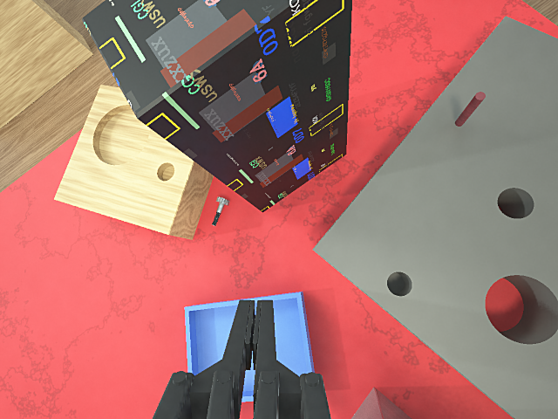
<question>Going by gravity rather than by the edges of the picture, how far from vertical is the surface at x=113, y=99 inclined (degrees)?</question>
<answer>Around 90°.</answer>
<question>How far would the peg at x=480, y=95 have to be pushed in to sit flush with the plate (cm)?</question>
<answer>Around 3 cm.</answer>
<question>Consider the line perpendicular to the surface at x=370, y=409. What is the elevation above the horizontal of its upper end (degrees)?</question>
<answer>Around 0°.</answer>
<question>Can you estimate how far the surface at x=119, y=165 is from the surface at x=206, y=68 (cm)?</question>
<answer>Around 16 cm.</answer>
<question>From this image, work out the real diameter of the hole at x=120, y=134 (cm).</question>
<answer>Around 5 cm.</answer>
